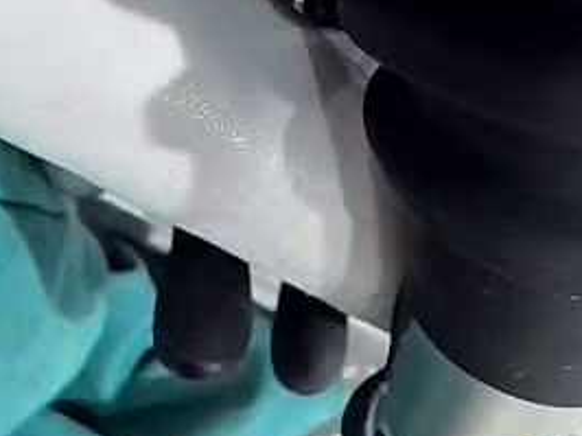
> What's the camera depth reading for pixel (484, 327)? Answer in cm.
The camera is 7.1 cm from pixel (484, 327).
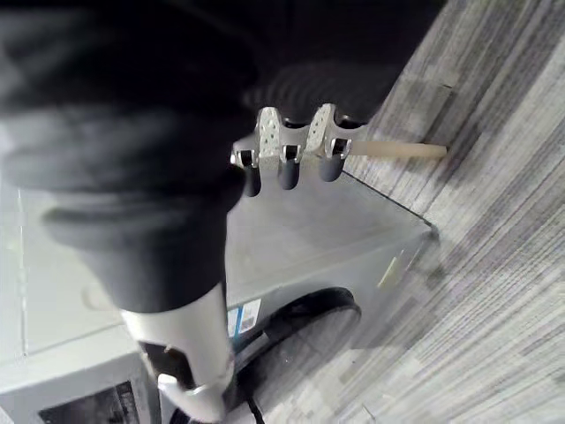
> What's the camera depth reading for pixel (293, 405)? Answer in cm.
The camera is 139.3 cm from pixel (293, 405).
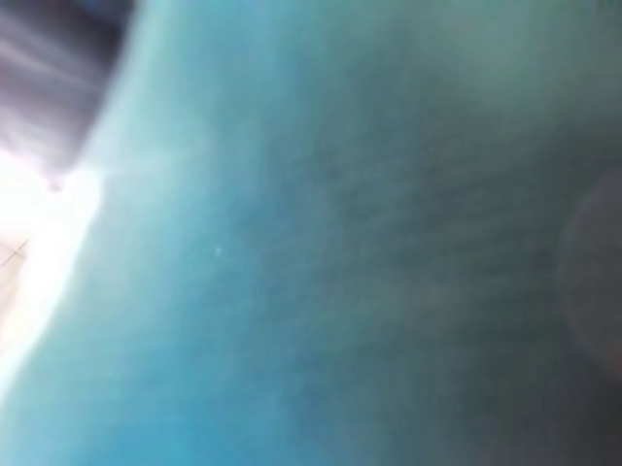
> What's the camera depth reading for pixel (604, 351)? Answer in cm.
The camera is 6.5 cm from pixel (604, 351).
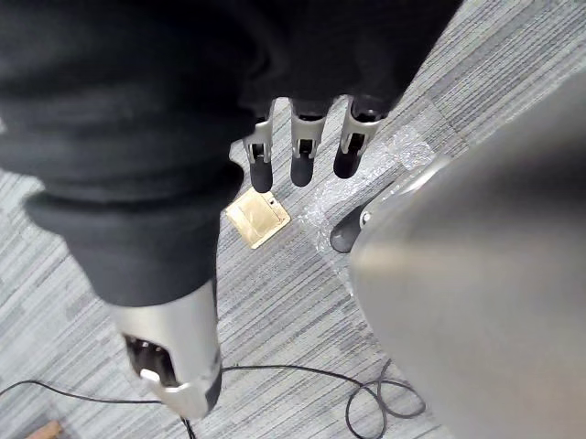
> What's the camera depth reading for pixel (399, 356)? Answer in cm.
The camera is 10.5 cm from pixel (399, 356).
